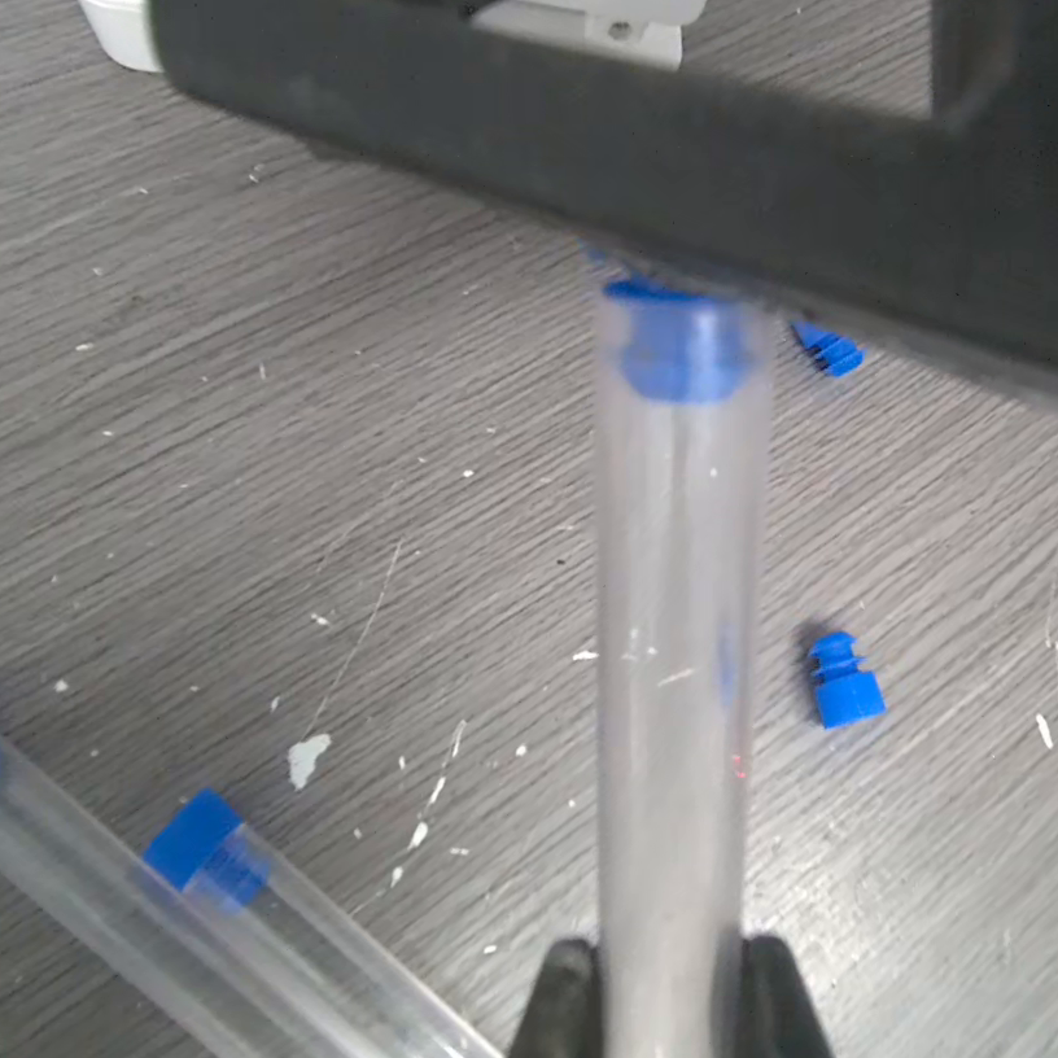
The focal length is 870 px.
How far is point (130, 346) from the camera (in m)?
0.196
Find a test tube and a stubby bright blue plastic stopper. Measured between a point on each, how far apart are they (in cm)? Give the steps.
Test tube: pixel (270, 1001), depth ≈ 17.4 cm
Stubby bright blue plastic stopper: pixel (192, 849), depth ≈ 16.6 cm
Offset across the image ≈ 3.4 cm
Depth offset = 17.4 - 16.6 = 0.8 cm
Distance = √(offset across the image² + depth offset²) = √(3.4² + 0.8²) = 3.5 cm
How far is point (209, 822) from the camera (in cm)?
16.9
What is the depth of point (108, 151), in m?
0.205
